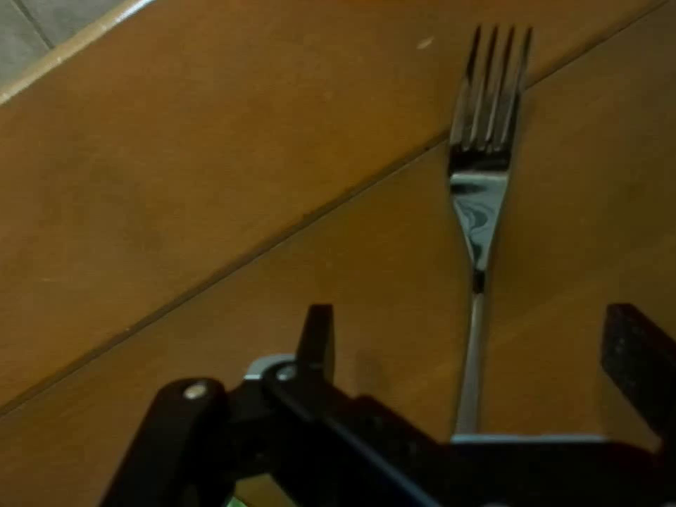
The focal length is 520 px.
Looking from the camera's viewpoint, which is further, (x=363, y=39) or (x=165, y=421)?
(x=363, y=39)

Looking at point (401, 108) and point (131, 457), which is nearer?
point (131, 457)

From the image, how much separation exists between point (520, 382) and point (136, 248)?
15.8cm

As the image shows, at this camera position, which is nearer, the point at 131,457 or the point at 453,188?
the point at 131,457

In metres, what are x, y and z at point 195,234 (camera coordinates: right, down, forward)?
(-0.050, -0.007, 0.187)

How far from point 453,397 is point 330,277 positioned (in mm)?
73

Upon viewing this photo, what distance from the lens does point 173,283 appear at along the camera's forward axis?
19.2cm

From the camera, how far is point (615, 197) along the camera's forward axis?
0.609 ft

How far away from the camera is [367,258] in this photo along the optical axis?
7.52 inches

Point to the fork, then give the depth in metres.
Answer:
(479, 212), 0.180 metres

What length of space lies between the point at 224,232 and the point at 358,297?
2.16 inches

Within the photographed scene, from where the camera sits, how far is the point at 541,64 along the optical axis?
0.170m

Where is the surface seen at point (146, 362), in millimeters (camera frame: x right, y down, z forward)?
(-73, 42, 203)

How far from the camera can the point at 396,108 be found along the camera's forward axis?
0.174 metres

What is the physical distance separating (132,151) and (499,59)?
126 millimetres

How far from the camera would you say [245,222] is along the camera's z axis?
18.6 cm

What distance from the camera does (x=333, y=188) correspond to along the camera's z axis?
0.182 m

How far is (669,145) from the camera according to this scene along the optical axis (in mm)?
178
